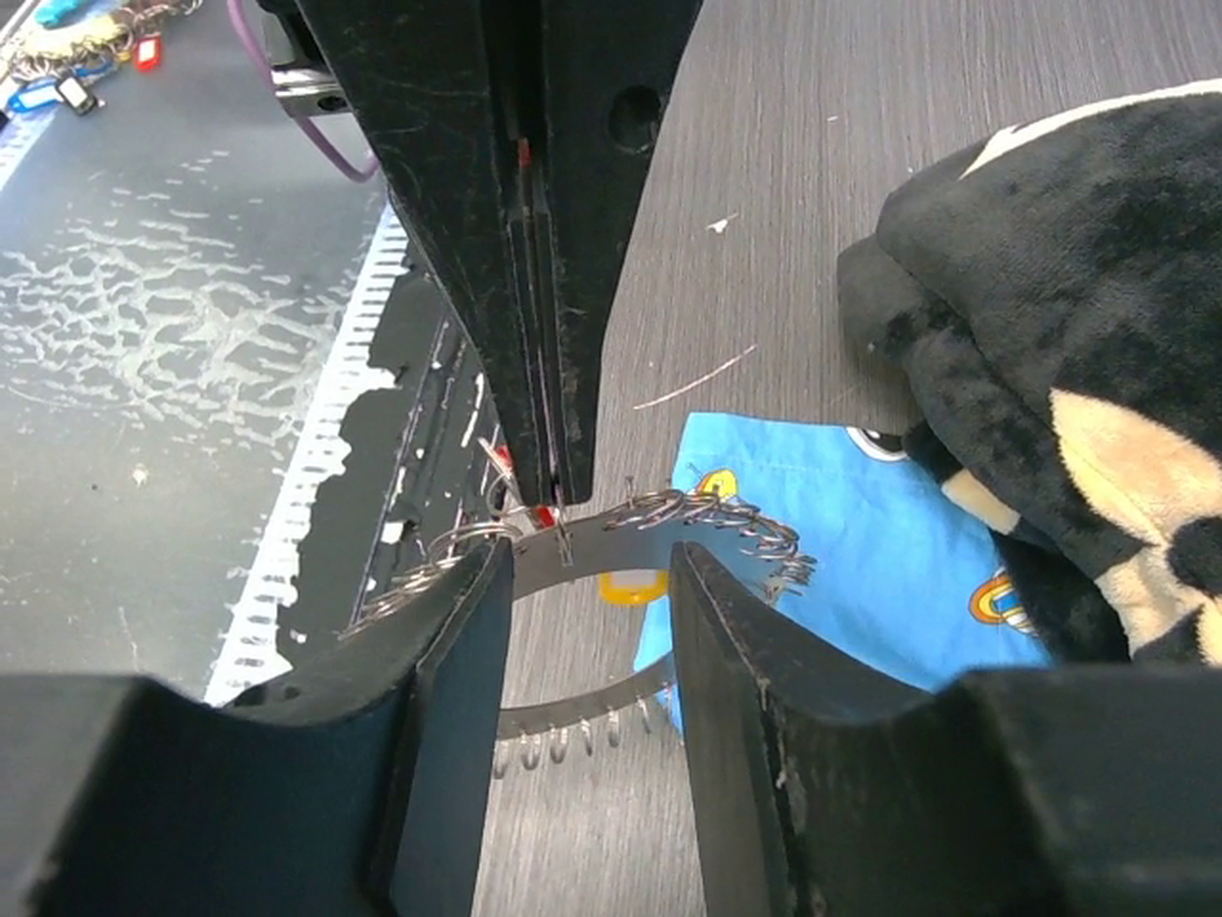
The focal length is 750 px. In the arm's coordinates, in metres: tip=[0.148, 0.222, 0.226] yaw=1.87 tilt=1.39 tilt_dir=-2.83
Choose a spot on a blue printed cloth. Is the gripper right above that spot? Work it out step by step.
Blue printed cloth: pixel (909, 591)
Going straight down, the gripper lands at: (639, 744)
Gap right in the image ≈ 0.130 m
Gap up in the image ≈ 0.065 m
Image right, in the arm's axes = (cos(yaw), sin(yaw)) = (cos(1.87), sin(1.87)) = (-0.295, 0.956)
Image up, in the arm's axes = (-sin(yaw), cos(yaw)) = (-0.956, -0.295)
Move = gap right × image right + gap up × image up = 0.130 × (-0.295, 0.956) + 0.065 × (-0.956, -0.295) = (-0.100, 0.105) m
Goal = tip + move = (0.148, 0.222) + (-0.100, 0.105) = (0.048, 0.327) m
Length of the move = √((-0.100)² + 0.105²) = 0.145 m
Lined up (within 0.02 m)? 0.145 ≥ 0.02, so no
